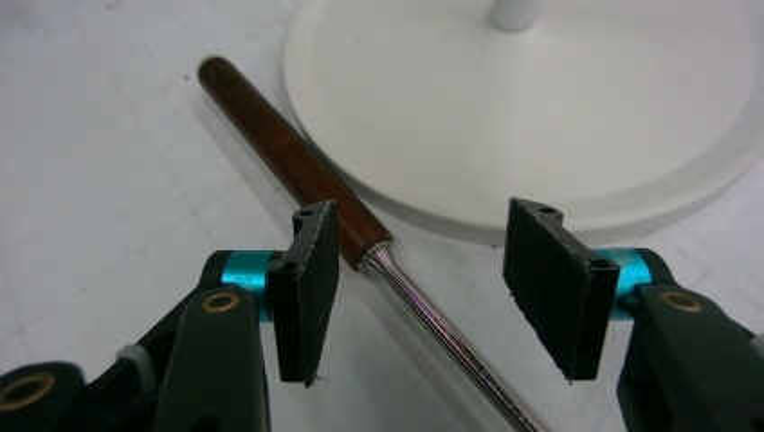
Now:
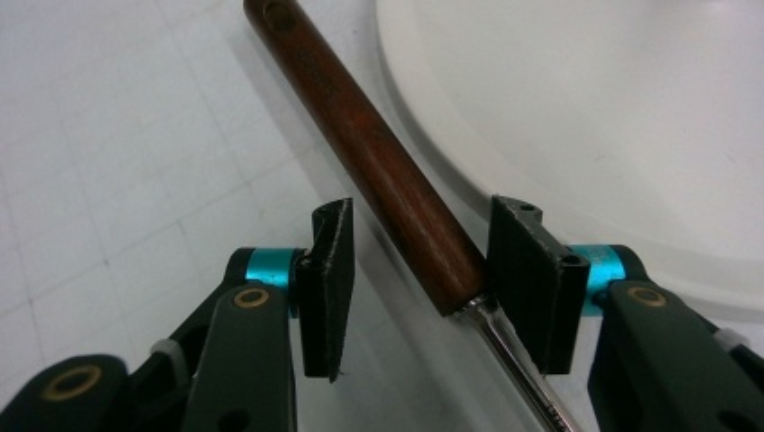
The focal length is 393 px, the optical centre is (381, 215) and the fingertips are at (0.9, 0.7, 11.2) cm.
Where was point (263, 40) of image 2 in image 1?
[213, 98]
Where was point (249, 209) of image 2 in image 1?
[199, 230]
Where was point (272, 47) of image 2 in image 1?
[219, 101]
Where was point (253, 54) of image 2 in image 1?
[208, 112]
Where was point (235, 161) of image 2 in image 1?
[186, 197]
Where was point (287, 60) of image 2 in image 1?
[230, 107]
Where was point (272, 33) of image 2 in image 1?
[219, 91]
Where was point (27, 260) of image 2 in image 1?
[18, 298]
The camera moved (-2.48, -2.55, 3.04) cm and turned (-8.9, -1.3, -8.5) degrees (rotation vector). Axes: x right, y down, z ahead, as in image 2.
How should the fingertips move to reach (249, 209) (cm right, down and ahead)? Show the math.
Match in image 1: (199, 230)
Lens distortion: small
With the camera's turn undone = (199, 230) rotated by (8.9, 1.3, 8.5) degrees = (212, 143)
Disparity in y = 143 - 209 = -66 px
Pixels from centre = 143 - 215 = -72 px
Depth = (focal length * move down - pixels from centre * move ahead) / disparity = (393 * (-2.55) - (-72) * 3.04) / (-66) = (-1002.15 - (-218.88)) / (-66) = -783.27 / (-66) = 11.9 cm
Right of the camera = (x - centre x) * depth / focal length = (249 - 381) * 11.9 / 393 = -4.0 cm
Down from the camera = (y - centre y) * depth / focal length = (209 - 215) * 11.9 / 393 = -0.2 cm
From the fingertips = (right, down, depth) - fingertips = (-4.0, -0.2, 11.9) - (0.9, 0.7, 11.2) = (-4.9, -0.9, 0.7) cm
If I closed now, would that point be between the fingertips? maybe
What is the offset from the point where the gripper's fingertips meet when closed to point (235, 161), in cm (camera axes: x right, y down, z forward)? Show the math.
Match in image 1: (186, 197)
Lens distortion: small
With the camera's turn undone = (186, 197) rotated by (8.9, 1.3, 8.5) degrees = (202, 107)
Disparity in y = 107 - 161 = -54 px
Pixels from centre = 107 - 215 = -108 px
Depth = (focal length * move down - pixels from centre * move ahead) / disparity = (393 * (-2.55) - (-108) * 3.04) / (-54) = (-1002.15 - (-328.32)) / (-54) = -673.83 / (-54) = 12.5 cm
Right of the camera = (x - centre x) * depth / focal length = (235 - 381) * 12.5 / 393 = -4.6 cm
Down from the camera = (y - centre y) * depth / focal length = (161 - 215) * 12.5 / 393 = -1.7 cm
From the fingertips = (right, down, depth) - fingertips = (-4.6, -1.7, 12.5) - (0.9, 0.7, 11.2) = (-5.5, -2.4, 1.3) cm
If I closed now, would that point be between the fingertips? no
